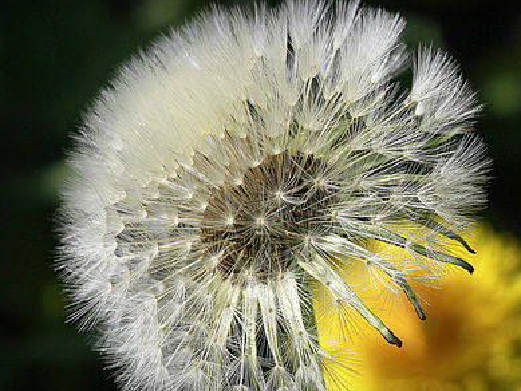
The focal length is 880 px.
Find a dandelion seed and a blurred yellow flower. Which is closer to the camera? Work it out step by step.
Dandelion seed: at (260, 204), depth ≈ 9.2 cm
Blurred yellow flower: at (453, 364), depth ≈ 12.3 cm
Comparison: 9.2 < 12.3
Closer: dandelion seed
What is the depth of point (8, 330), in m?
0.15
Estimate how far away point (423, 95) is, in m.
0.09
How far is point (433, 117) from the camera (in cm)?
9.2
